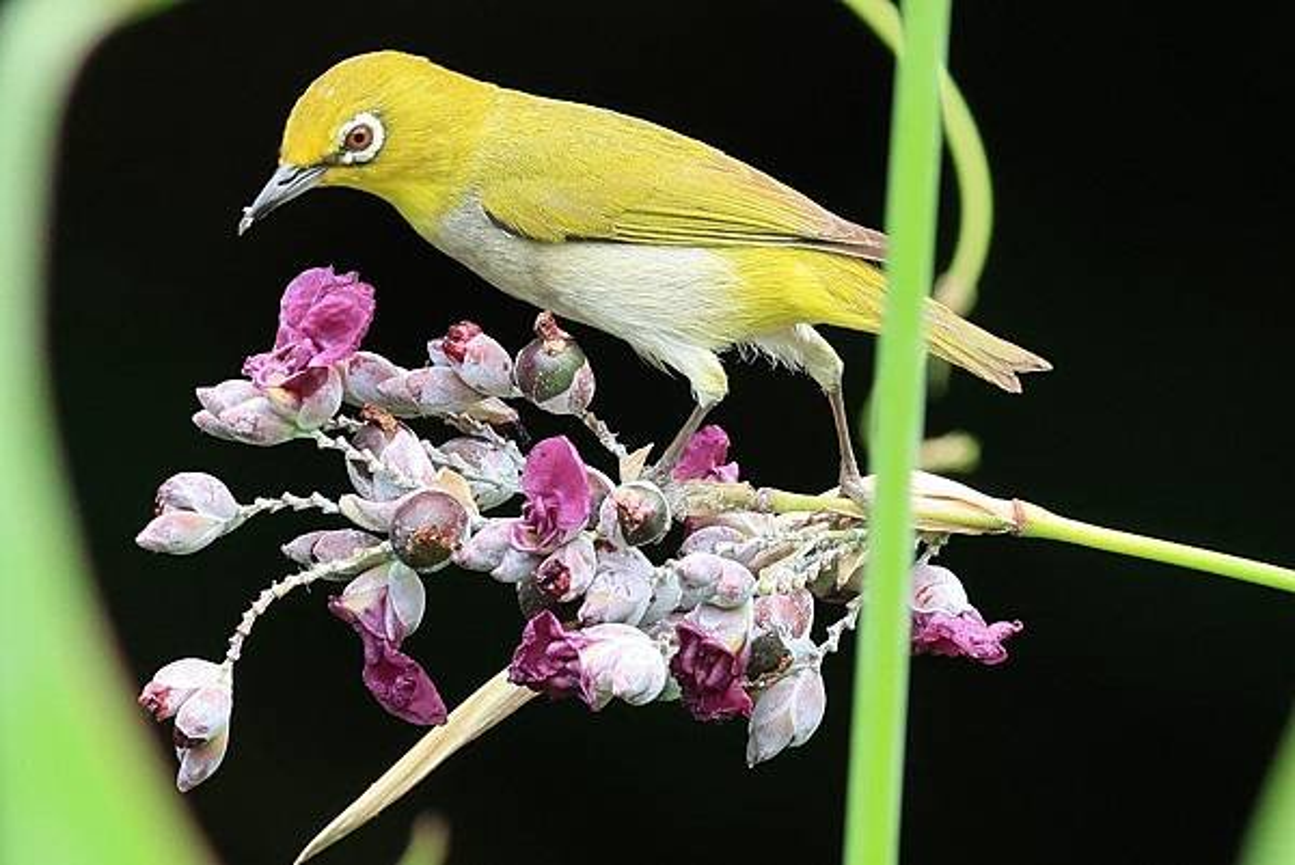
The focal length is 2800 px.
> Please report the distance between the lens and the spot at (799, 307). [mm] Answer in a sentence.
Relative to the camera, the spot at (799, 307) sits at a depth of 427 mm.
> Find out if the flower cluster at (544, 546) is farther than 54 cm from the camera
nope
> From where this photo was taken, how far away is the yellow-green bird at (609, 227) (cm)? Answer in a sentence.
Along the camera's viewing axis, the yellow-green bird at (609, 227) is 44 cm out.
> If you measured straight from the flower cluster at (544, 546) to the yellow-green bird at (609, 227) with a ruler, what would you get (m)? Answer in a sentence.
Going straight from the flower cluster at (544, 546) to the yellow-green bird at (609, 227) covers 0.12 m.
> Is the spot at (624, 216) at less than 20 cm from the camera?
nope
